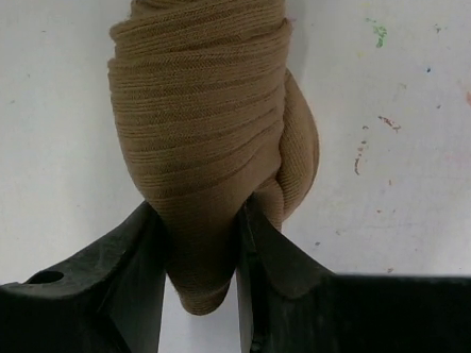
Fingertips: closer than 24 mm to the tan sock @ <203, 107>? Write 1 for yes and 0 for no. 0
